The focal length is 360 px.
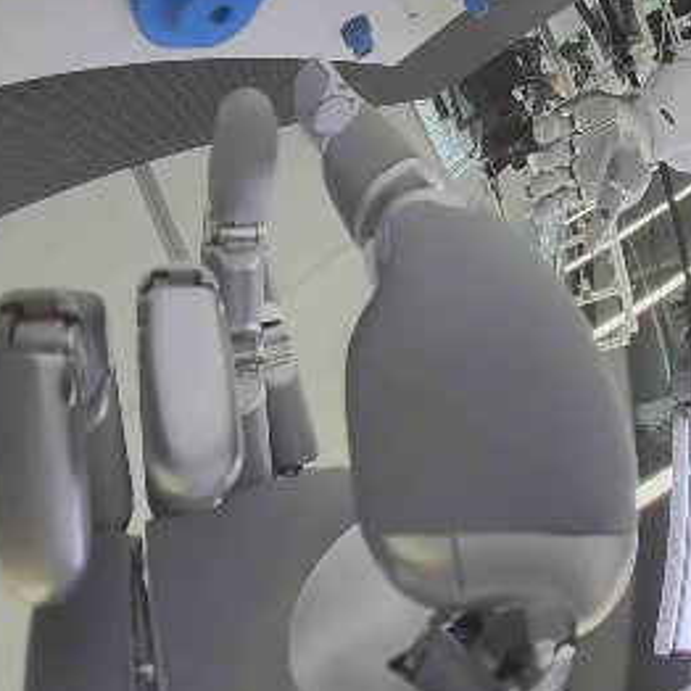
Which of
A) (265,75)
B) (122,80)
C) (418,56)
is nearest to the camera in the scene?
(122,80)

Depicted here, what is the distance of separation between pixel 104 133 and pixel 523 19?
0.614m

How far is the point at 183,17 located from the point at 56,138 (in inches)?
4.48

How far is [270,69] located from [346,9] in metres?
0.070

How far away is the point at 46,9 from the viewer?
0.227 feet

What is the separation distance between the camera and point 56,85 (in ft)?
0.358

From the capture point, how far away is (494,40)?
0.481 metres

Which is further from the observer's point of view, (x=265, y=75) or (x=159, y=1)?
(x=265, y=75)

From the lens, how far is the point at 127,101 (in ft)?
0.520

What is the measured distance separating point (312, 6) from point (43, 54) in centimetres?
14.9

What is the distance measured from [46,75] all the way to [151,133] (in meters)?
0.117

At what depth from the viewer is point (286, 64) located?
234 millimetres

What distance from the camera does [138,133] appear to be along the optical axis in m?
0.196

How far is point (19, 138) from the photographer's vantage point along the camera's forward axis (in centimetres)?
11.8

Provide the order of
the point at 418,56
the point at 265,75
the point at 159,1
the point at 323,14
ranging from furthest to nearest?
1. the point at 418,56
2. the point at 265,75
3. the point at 323,14
4. the point at 159,1

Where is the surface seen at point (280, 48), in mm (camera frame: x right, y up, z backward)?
(-43, 157, -199)

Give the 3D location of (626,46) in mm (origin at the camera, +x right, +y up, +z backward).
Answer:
(656, 503, -537)

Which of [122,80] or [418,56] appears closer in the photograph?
[122,80]

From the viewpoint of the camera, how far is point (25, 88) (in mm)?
96

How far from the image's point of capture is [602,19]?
0.560 m

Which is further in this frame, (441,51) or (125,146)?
(441,51)

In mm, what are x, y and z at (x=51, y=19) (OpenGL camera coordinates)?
(-104, 86, -75)

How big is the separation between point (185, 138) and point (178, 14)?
0.595 ft
